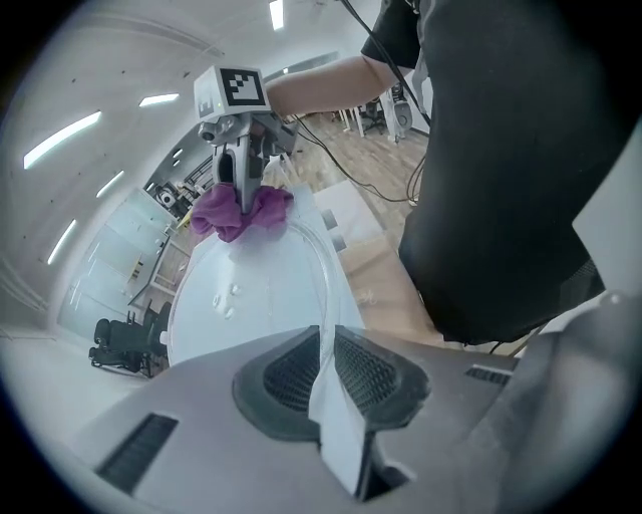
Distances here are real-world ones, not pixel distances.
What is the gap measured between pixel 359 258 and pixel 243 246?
1.036 feet

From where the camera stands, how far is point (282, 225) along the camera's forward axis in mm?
218

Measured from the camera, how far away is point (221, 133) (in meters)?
0.14

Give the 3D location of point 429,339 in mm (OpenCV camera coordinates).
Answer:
(248, 200, 284)

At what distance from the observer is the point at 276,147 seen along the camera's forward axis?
19.6cm

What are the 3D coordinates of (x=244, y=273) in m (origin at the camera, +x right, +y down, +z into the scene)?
(-0.113, 0.027, 0.200)

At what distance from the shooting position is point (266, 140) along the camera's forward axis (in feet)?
0.57

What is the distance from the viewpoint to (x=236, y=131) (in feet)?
0.46

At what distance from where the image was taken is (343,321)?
0.13 meters

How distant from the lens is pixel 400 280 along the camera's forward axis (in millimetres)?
364

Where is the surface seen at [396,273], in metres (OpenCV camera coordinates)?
(0.193, 0.050, 0.376)

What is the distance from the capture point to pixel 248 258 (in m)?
0.21

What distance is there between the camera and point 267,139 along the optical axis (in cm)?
17.4

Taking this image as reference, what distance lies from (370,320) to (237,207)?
0.36m

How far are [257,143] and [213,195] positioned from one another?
0.286 feet
